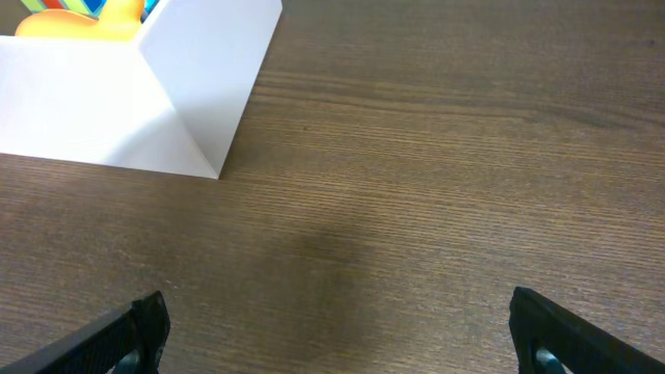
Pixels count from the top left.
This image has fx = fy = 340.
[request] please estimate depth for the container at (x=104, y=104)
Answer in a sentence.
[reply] The range from the camera to the container at (x=104, y=104) is 6.8 inches.
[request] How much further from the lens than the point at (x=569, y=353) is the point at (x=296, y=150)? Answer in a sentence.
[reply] From the camera, the point at (x=296, y=150) is more distant than the point at (x=569, y=353) by 6.5 inches.
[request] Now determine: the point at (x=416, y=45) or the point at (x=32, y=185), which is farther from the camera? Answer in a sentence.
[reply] Of the pair the point at (x=416, y=45) and the point at (x=32, y=185), the one farther out is the point at (x=416, y=45).
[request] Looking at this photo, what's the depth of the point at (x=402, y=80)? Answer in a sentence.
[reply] The distance between the lens and the point at (x=402, y=80) is 10.3 inches.
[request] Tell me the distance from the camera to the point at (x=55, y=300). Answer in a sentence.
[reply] In this image, the depth of the point at (x=55, y=300) is roughly 7.6 inches.
